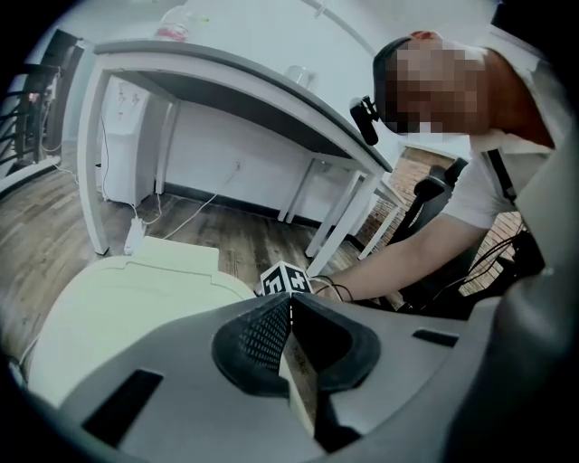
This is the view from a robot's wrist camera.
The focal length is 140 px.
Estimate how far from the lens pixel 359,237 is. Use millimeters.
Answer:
1677 mm
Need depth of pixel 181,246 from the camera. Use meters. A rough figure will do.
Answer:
0.15 m
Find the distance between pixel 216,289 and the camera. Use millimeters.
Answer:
123 mm
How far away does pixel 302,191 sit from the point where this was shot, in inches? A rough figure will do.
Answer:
51 in
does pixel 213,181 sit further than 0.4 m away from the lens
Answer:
yes
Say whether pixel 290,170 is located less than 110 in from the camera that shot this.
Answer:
yes
